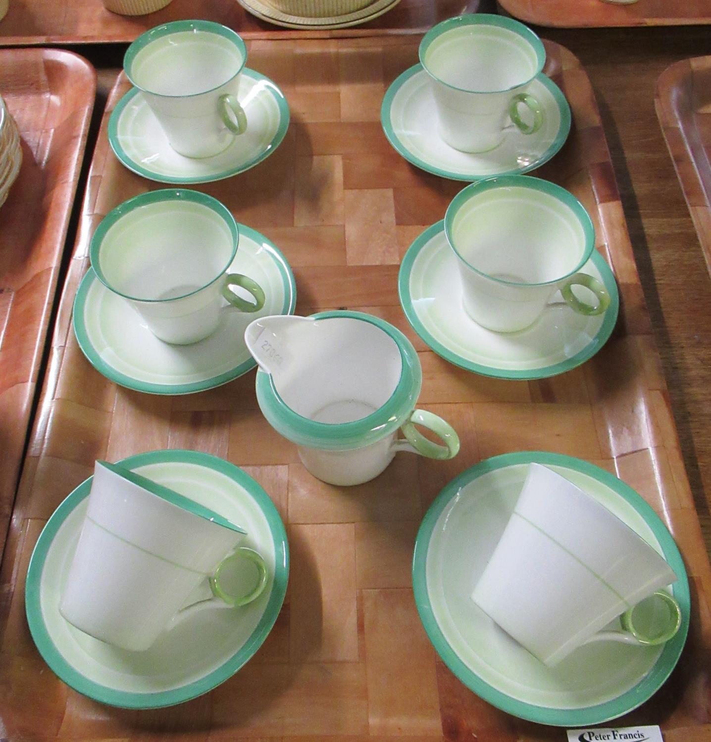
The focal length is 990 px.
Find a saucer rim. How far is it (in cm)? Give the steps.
Pixel: (501, 696)
Edges: (450, 482), (644, 700)
Size in the image = √((644 − 450)² + (700 − 482)²) = 292 px
Physical size ≈ 14.3 cm
Distance from the camera = focal length × physical size / size in the image = 990 × 14.3 / 292 = 48.5 cm
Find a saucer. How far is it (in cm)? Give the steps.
Pixel: (488, 645)
Edges: (446, 486), (620, 714)
Size in the image = √((620 − 446)² + (714 − 486)²) = 287 px
Physical size ≈ 14.2 cm
Distance from the camera = focal length × physical size / size in the image = 990 × 14.2 / 287 = 49.0 cm
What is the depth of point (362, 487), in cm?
54.8
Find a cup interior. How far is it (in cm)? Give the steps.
Pixel: (165, 251)
Edges: (95, 265), (233, 236)
Size in the image = √((233 − 95)² + (265 − 236)²) = 141 px
Physical size ≈ 8.4 cm
Distance from the camera = focal length × physical size / size in the image = 990 × 8.4 / 141 = 59.0 cm
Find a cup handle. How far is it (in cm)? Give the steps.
Pixel: (221, 590)
Edges: (166, 630), (264, 560)
Size in the image = √((264 − 166)² + (630 − 560)²) = 120 px
Physical size ≈ 5.9 cm
Distance from the camera = focal length × physical size / size in the image = 990 × 5.9 / 120 = 48.7 cm
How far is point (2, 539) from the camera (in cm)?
52.4
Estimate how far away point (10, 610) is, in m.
0.506
